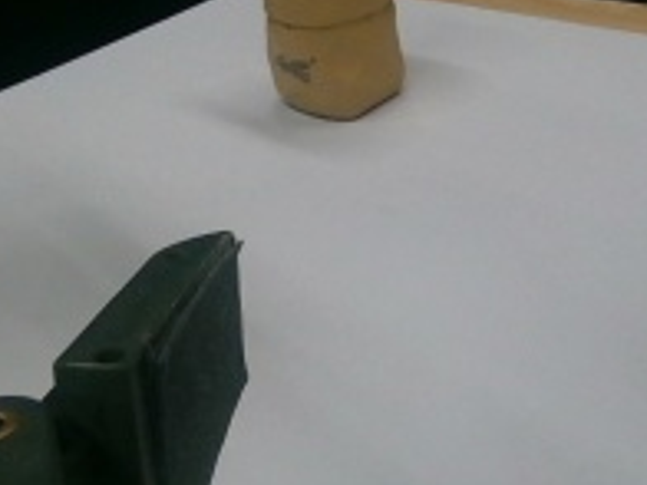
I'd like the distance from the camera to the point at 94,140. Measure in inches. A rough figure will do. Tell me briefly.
In camera coordinates, the point at 94,140 has a depth of 18 inches.
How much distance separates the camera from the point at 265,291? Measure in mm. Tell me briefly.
Relative to the camera, the point at 265,291 sits at a depth of 312 millimeters.
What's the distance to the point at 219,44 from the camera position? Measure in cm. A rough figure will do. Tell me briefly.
Seen from the camera, the point at 219,44 lies at a depth of 57 centimeters.
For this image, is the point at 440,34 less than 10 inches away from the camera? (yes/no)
no
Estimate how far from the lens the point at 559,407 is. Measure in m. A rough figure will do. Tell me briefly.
From the lens, the point at 559,407 is about 0.23 meters away.
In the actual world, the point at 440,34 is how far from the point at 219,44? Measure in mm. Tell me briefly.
The point at 440,34 and the point at 219,44 are 174 millimeters apart.
